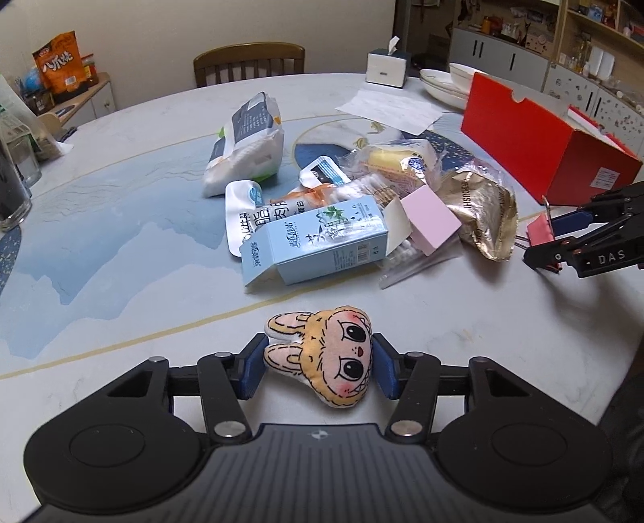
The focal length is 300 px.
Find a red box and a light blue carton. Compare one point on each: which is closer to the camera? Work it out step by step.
Red box: at (533, 135), depth: about 27.3 cm
Light blue carton: at (318, 242), depth: about 17.4 cm
Compare the depths: 17.4 < 27.3
Closer: light blue carton
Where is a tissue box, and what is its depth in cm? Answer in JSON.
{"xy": [385, 69], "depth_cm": 54.6}
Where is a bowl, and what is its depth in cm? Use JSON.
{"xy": [461, 73], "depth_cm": 44.4}
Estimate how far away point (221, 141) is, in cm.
28.3
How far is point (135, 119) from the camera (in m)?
0.44
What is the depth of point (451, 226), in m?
0.20
